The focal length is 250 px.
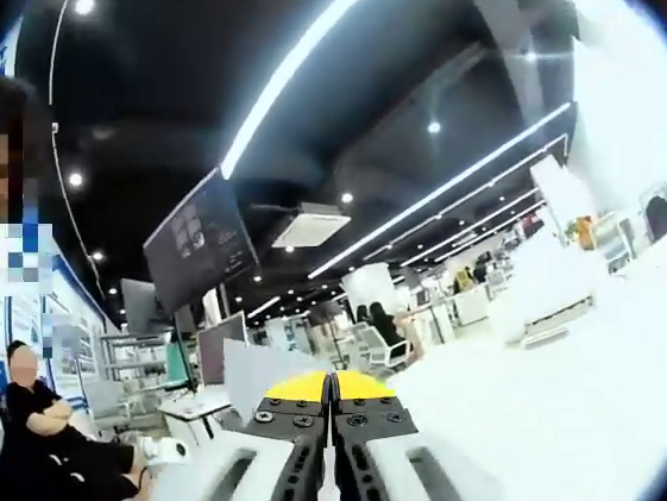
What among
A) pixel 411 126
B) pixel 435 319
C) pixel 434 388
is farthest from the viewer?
pixel 435 319

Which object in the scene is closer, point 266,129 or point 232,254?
point 232,254

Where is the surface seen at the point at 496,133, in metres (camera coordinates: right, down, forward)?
(2.662, -1.929, 3.132)

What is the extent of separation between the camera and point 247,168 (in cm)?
264.6

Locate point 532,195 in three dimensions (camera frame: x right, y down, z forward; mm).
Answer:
(4589, -1310, 4342)

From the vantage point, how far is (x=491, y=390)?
39.2 cm

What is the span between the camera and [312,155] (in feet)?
9.230

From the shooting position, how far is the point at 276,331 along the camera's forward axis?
494.8 cm

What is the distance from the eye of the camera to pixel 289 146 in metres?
2.579

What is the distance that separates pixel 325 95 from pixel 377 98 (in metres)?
0.585

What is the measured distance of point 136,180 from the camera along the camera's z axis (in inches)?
79.12

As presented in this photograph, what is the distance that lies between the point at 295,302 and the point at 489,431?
500.4 cm

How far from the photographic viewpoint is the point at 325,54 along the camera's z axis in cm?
167.0

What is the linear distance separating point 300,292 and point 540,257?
15.433 feet

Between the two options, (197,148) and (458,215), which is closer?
(197,148)

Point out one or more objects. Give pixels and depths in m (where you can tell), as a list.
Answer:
- hanging screen [201, 246]: 0.778 m
- seated person [37, 404]

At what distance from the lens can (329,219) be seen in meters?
3.556

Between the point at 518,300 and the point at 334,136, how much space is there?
8.429 feet
